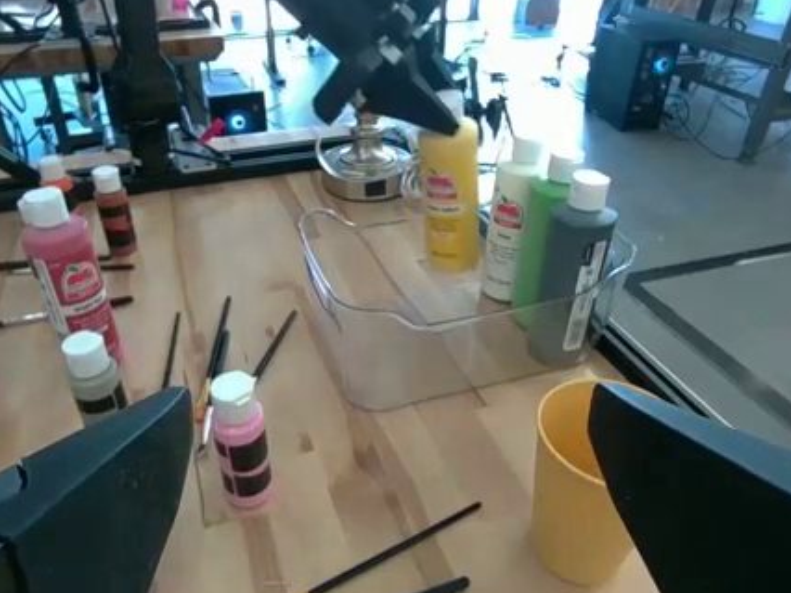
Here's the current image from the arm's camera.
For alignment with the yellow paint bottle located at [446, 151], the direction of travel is right.
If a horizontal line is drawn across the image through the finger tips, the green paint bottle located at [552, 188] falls above it.
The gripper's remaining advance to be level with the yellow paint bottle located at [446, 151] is 17 inches.
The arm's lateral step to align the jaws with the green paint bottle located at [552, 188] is 6 inches right.
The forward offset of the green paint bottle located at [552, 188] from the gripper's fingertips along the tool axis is 16 inches.
